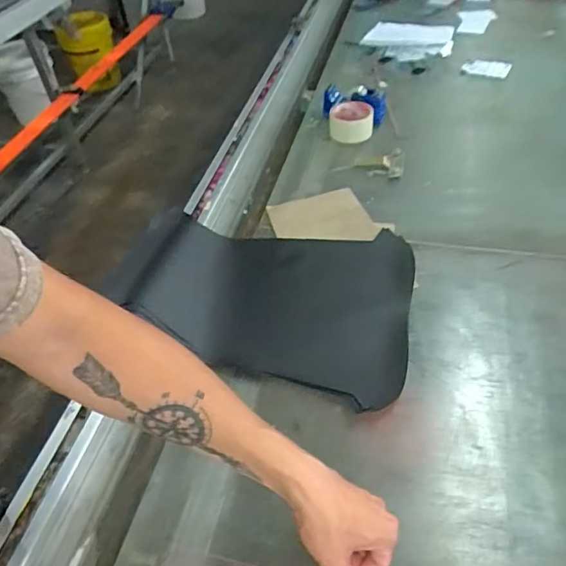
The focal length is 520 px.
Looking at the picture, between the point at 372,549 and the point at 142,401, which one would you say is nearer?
the point at 142,401

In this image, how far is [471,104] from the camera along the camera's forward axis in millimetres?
1058

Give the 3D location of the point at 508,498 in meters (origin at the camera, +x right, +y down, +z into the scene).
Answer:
(0.236, 0.225, 0.540)

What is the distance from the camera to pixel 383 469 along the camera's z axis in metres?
0.572

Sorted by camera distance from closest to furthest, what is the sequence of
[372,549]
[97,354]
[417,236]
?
1. [97,354]
2. [372,549]
3. [417,236]

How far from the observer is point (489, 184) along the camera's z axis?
930 mm

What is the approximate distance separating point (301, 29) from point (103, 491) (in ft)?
3.633

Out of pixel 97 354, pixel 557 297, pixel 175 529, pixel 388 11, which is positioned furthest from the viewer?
pixel 388 11

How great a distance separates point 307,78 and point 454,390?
76.9 cm

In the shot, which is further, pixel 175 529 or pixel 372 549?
pixel 175 529

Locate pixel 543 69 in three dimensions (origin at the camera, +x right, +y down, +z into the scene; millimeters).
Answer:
(540, -444, 1071)

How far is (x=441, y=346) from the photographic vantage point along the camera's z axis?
671mm

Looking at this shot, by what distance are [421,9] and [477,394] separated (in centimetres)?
107.8

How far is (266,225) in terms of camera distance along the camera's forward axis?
89.0cm

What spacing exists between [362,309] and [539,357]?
233 millimetres

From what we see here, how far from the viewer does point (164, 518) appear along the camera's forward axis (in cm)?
55.8

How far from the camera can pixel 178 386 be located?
0.401 metres

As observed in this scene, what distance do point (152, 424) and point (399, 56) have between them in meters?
1.058

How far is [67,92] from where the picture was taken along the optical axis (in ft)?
8.350

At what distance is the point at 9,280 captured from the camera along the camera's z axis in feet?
1.039

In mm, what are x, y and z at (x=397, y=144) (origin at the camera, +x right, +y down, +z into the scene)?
(212, -258, 959)

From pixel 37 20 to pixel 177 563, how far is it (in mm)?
2676

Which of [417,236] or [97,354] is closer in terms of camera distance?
[97,354]
